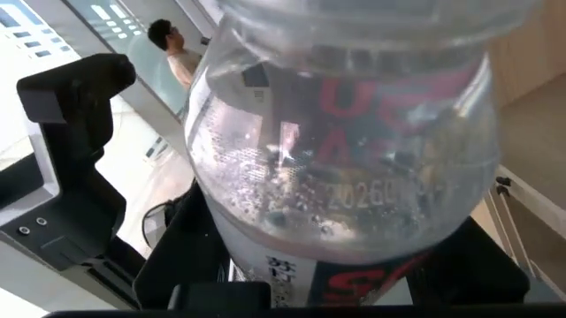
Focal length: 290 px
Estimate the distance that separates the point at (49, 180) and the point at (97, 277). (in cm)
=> 12.0 centimeters
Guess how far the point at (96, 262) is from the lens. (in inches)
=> 10.4 inches
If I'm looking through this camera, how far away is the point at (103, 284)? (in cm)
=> 27.7 centimeters
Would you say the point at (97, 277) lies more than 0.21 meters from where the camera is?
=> Yes
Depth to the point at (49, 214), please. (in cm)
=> 22.2 centimeters
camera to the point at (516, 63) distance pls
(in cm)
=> 63.6 centimeters
